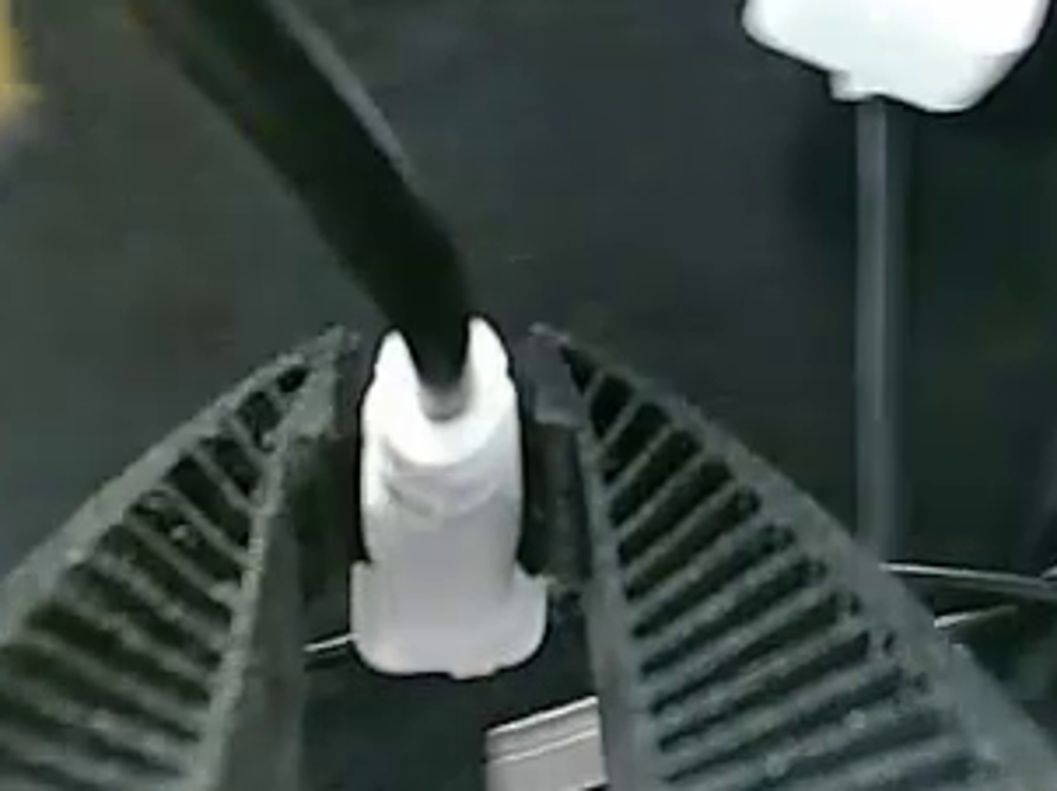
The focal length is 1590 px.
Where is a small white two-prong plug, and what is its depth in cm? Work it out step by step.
Location: (442, 537)
Opposite edges: (358, 498), (523, 498)
Size in the image = 523 - 358 = 165 px
True size: about 1.3 cm
Distance from the camera = focal length * true size / size in the image = 1590 * 1.3 / 165 = 12.5 cm
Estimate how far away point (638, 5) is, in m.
0.225
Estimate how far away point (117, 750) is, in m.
0.087
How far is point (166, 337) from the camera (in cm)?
21.9
